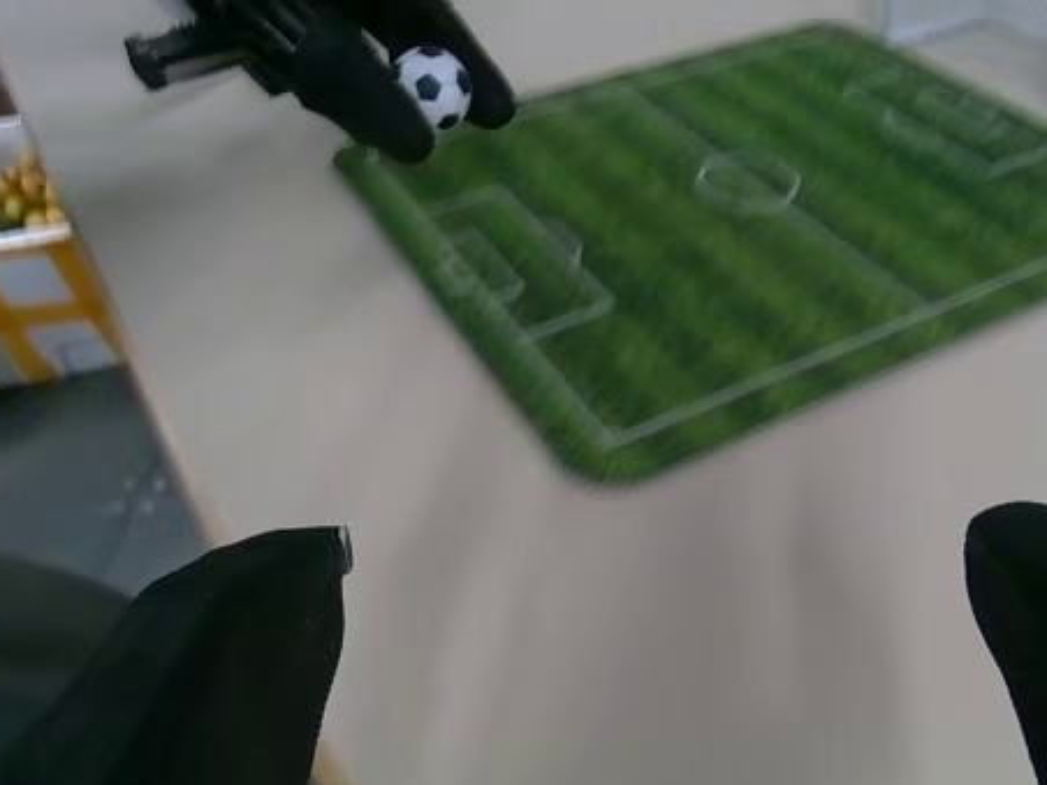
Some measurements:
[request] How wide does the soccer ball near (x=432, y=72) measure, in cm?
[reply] 2 centimeters or so.
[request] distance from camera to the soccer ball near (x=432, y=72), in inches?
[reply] The soccer ball near (x=432, y=72) sits about 10 inches away.
